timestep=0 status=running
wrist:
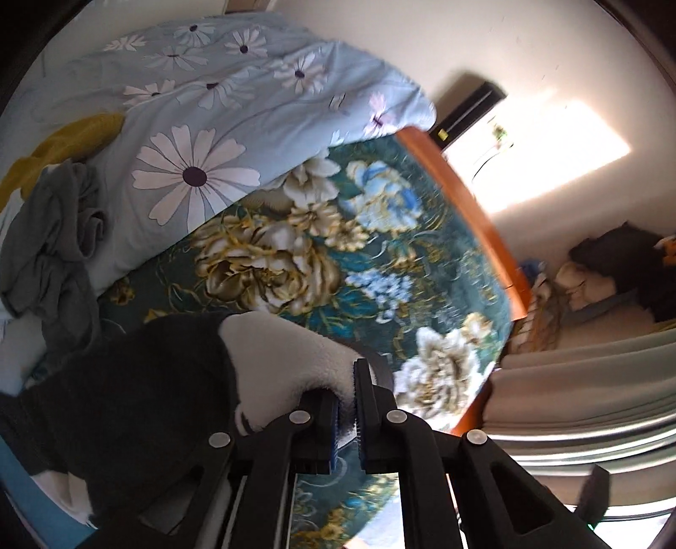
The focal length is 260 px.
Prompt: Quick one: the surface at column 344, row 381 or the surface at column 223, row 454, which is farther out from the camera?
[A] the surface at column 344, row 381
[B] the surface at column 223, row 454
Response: A

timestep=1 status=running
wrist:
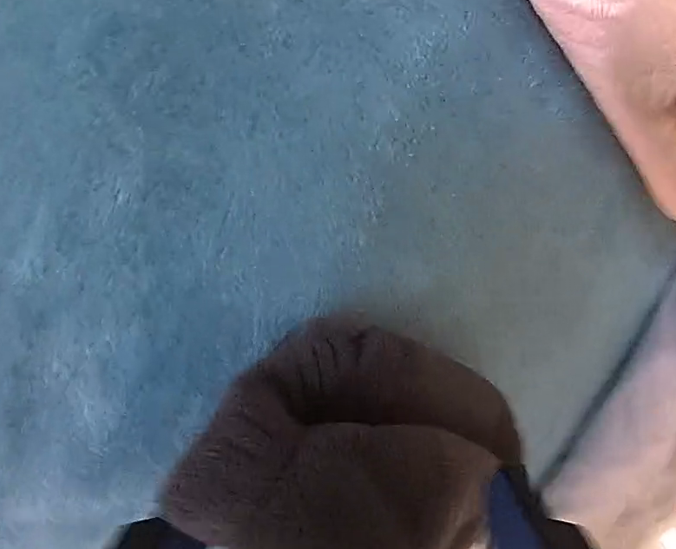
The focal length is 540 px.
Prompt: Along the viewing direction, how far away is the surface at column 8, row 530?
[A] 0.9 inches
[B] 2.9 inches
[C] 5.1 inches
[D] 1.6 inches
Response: C

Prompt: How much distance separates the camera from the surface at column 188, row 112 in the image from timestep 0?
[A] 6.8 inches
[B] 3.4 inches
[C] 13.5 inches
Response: C

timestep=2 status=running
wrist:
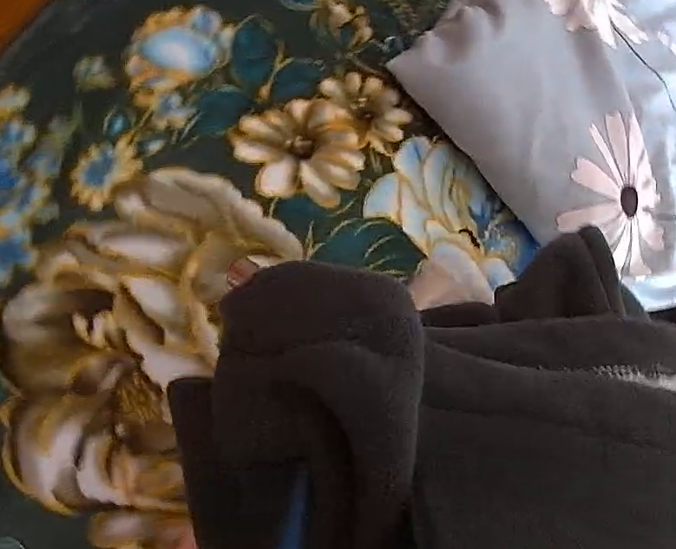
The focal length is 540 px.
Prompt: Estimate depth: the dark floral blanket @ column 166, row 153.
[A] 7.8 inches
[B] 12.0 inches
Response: B

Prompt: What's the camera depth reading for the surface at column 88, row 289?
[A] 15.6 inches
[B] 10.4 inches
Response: B

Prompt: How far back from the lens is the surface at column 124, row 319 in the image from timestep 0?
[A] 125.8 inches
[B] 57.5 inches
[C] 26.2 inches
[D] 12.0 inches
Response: D

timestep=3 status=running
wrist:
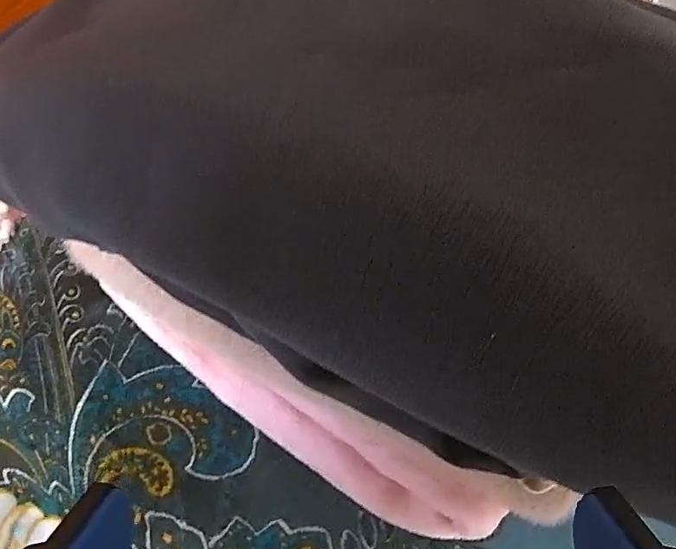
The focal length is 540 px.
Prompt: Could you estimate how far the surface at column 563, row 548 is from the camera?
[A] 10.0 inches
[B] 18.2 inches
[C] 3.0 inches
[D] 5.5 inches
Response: A

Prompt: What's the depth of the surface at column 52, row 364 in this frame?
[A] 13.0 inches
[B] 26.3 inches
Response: A

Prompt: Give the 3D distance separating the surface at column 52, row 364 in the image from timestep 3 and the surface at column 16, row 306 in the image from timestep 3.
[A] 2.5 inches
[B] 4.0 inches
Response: A

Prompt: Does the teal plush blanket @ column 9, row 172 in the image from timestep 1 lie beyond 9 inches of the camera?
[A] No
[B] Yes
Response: A

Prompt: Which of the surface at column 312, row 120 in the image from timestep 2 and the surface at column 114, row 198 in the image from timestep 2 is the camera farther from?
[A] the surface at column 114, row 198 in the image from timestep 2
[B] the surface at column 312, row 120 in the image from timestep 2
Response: B

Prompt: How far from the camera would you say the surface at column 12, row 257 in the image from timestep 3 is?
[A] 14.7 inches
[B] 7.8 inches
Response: A

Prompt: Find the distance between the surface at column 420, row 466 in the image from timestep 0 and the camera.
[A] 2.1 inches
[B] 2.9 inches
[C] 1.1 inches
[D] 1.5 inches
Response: A

